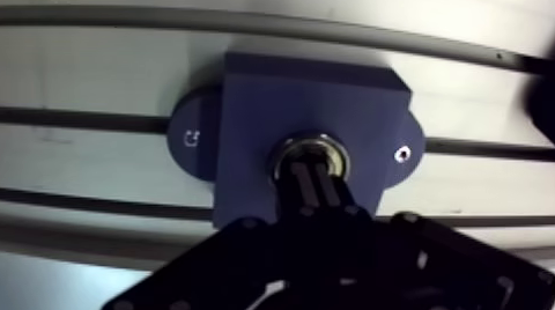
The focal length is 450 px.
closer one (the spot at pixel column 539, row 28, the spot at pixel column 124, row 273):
the spot at pixel column 539, row 28
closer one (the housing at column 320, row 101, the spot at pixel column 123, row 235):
the housing at column 320, row 101
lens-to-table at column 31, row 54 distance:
17 cm
